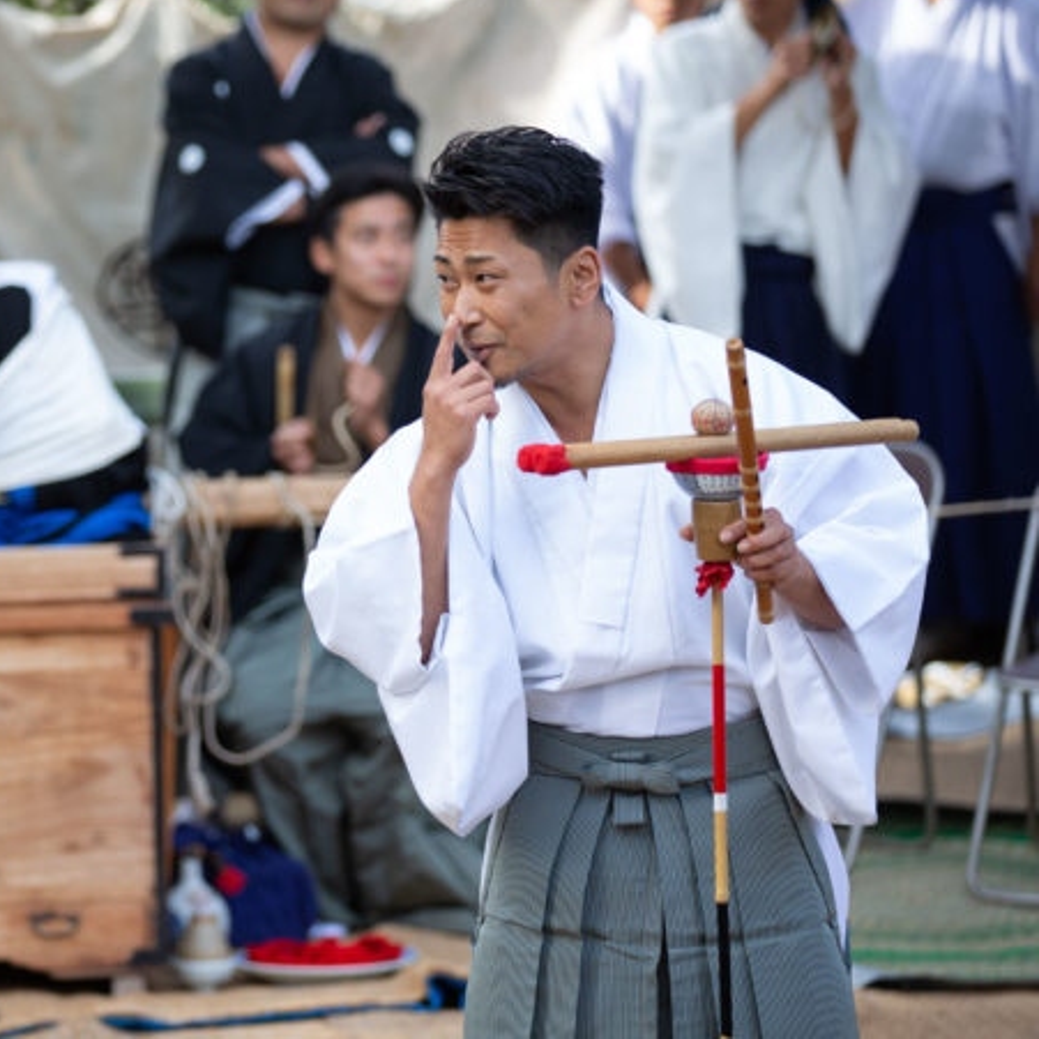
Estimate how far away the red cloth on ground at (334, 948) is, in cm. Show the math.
Edges: (246, 955), (402, 945)
True size ≈ 36.2 cm
Size in the image = √((402 − 246)² + (955 − 945)²) = 156 px
Focal length ≈ 4280 px
Depth = focal length × true size ÷ size in the image = 4280 × 36.2 ÷ 156 = 993.2 cm
